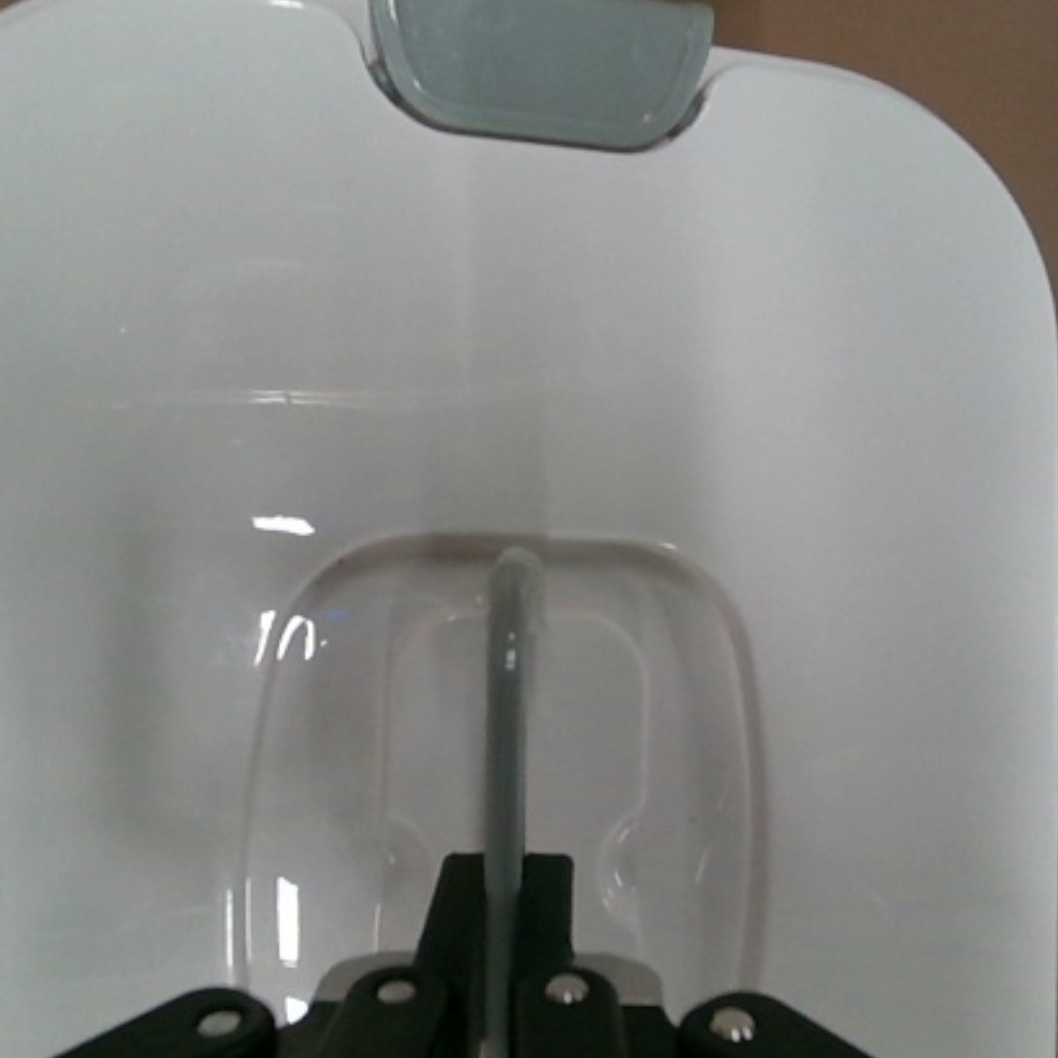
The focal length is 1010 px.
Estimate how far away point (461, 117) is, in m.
0.184
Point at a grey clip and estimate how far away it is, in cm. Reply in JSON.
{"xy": [492, 58], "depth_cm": 18.3}
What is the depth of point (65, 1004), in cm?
17.4
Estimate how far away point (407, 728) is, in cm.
19.5
